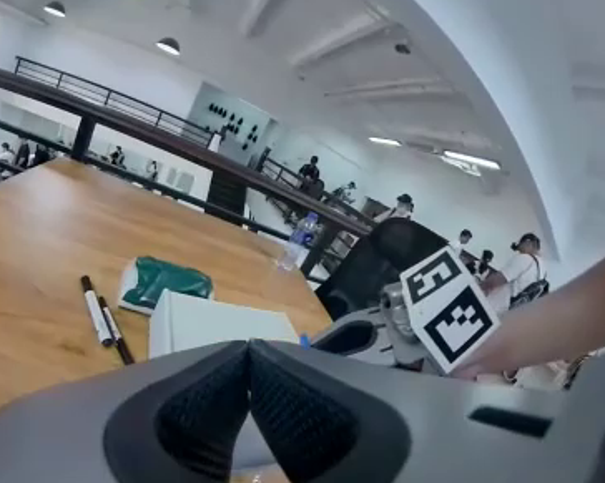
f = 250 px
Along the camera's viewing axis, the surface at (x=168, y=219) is 74.7 centimeters out.
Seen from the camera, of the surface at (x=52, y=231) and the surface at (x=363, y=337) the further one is the surface at (x=52, y=231).
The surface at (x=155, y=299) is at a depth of 37.6 centimeters.
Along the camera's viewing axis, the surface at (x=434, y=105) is 446.9 centimeters out.
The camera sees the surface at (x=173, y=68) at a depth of 505.3 centimeters.
